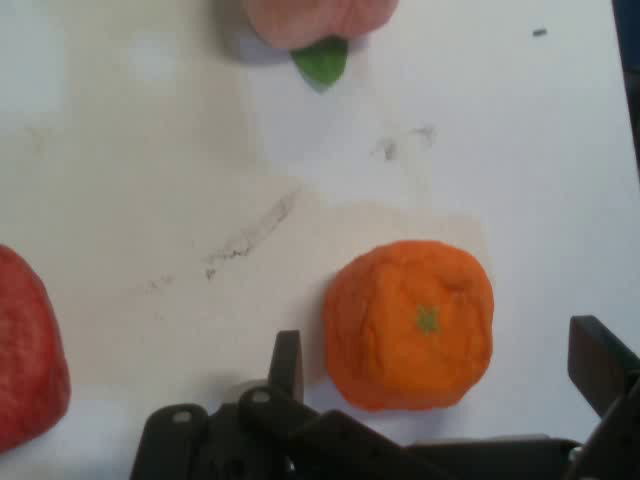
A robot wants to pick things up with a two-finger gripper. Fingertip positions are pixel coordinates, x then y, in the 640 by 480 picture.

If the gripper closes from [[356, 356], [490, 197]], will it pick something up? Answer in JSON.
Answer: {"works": false, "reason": "finger_hits_object"}

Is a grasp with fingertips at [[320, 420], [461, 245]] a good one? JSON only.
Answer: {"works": true}

